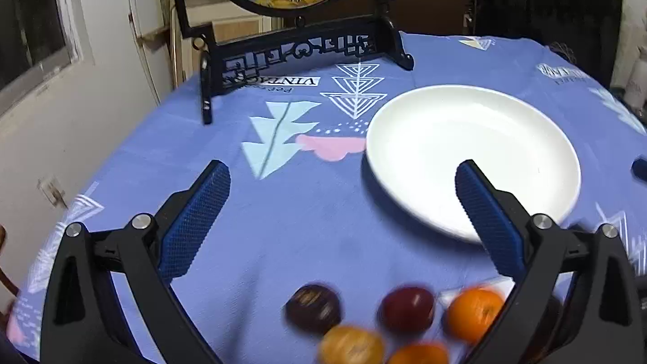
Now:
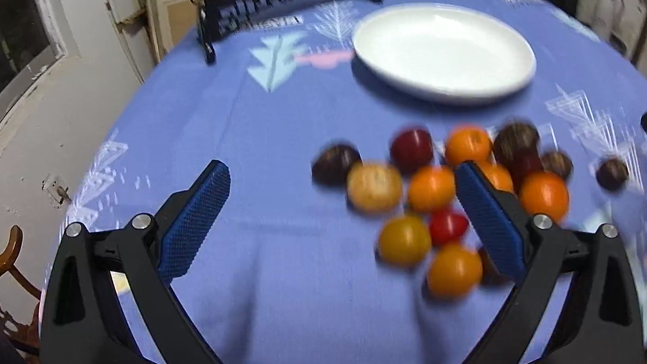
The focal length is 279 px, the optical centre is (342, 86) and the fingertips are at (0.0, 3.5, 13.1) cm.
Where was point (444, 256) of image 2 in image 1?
out of view
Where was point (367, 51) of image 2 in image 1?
[380, 152]
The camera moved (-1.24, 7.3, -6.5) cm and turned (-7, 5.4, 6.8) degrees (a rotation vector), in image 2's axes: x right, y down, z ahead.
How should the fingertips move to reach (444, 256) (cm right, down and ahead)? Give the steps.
Match in image 1: out of view, so can't triangulate
Depth by eye ≈ 13.8 cm
Right of the camera ≈ 6.2 cm
Down from the camera ≈ 10.3 cm
Offset = (right, down, depth) - fingertips = (6.2, 10.3, 13.8) - (0.0, 3.5, 13.1) = (6.2, 6.8, 0.7) cm
Between the fingers? no
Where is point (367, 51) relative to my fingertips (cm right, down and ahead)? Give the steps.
Match in image 1: (380, 152)
Lens distortion: small
With the camera's turn undone = (380, 152) rotated by (7, -5.4, -6.8) degrees = (358, 113)
Disparity in y = 113 - 51 = 62 px
Pixels from centre = 113 - 86 = 27 px
Depth = (focal length · move down - pixels from centre · move ahead) / disparity = (279 · 7.3 - 27 · (-6.5)) / 62 = (2036.7 - (-175.5)) / 62 = 2212.2 / 62 = 35.7 cm
Right of the camera = (x - centre x) · depth / focal length = (367 - 342) · 35.7 / 279 = 3.2 cm
Down from the camera = (y - centre y) · depth / focal length = (51 - 86) · 35.7 / 279 = -4.5 cm
Offset = (right, down, depth) - fingertips = (3.2, -4.5, 35.7) - (0.0, 3.5, 13.1) = (3.2, -8.0, 22.6) cm
Between the fingers? no
